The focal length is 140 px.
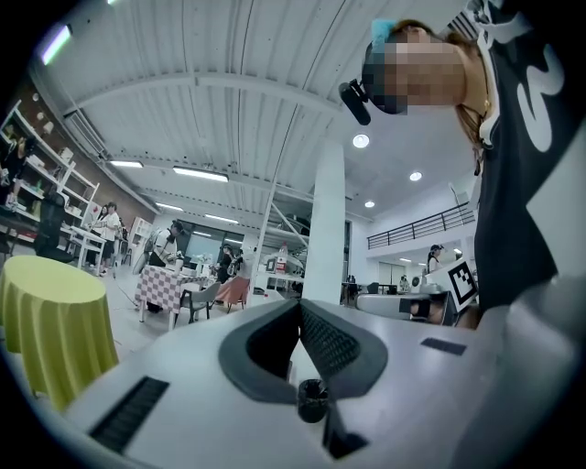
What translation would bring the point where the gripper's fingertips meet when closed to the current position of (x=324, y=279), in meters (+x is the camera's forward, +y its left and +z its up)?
(0.978, -0.234, -0.336)

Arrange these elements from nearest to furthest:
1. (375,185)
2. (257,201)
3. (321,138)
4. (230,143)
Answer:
(321,138)
(230,143)
(257,201)
(375,185)

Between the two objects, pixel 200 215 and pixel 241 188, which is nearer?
pixel 241 188

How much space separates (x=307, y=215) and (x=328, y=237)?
2.610 ft

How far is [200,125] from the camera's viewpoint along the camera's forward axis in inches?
62.76

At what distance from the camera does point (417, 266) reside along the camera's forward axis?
6.693 m

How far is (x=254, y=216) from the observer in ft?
15.279

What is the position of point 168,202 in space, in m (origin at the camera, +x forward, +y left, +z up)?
(3.821, 4.441, 1.046)

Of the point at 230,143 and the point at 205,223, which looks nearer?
the point at 230,143

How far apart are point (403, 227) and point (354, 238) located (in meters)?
2.672

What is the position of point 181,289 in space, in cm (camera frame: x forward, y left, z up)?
(138.5, 143.0, -72.6)

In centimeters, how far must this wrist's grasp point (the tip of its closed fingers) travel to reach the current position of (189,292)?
186.7

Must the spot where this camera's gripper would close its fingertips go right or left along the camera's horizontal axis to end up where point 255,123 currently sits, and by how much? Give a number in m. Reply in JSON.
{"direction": "left", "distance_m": 0.565}

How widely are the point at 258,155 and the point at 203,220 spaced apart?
3873 millimetres

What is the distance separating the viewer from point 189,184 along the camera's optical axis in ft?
10.610

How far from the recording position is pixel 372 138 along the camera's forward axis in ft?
11.433

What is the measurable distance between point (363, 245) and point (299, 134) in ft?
24.226

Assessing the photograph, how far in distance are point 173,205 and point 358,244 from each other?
8.867 metres

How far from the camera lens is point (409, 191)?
17.314ft

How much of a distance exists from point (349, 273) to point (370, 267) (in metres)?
1.504

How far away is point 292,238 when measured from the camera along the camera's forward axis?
1489mm

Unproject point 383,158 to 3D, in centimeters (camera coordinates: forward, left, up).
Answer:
(408.9, -312.6, 262.0)

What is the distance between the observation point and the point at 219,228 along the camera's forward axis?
192.62 inches

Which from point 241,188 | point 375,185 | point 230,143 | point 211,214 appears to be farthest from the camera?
point 375,185

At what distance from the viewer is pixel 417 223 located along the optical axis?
17.131ft

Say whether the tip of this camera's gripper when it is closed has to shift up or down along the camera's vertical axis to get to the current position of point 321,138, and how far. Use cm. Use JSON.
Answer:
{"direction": "up", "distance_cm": 142.3}

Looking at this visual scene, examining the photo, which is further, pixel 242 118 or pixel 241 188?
pixel 241 188
